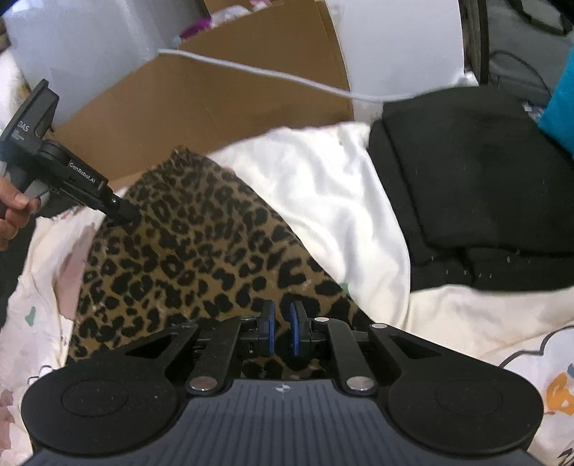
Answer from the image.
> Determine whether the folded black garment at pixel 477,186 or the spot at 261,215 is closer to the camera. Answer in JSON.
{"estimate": "folded black garment at pixel 477,186"}
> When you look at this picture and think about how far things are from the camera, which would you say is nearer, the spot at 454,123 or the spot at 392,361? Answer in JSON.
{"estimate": "spot at 392,361"}
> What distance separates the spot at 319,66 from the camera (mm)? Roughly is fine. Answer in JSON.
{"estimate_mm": 309}
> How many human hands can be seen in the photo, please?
One hand
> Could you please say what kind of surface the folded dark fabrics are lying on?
A white cloth with a floral pattern
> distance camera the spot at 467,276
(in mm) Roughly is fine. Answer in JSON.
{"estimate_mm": 164}
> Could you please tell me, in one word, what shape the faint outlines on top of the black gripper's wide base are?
Oval
